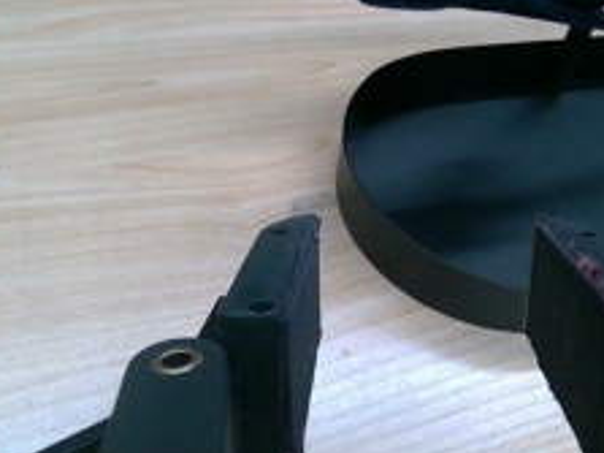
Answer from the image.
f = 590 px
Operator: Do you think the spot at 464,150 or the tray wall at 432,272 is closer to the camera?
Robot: the tray wall at 432,272
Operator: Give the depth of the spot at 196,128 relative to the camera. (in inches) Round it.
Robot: about 12 in
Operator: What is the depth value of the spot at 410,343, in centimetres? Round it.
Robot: about 22 cm
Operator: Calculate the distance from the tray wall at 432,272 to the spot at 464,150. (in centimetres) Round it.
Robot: about 10 cm
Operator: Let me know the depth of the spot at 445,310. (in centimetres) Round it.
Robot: about 23 cm
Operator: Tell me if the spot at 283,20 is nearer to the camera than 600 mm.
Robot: yep
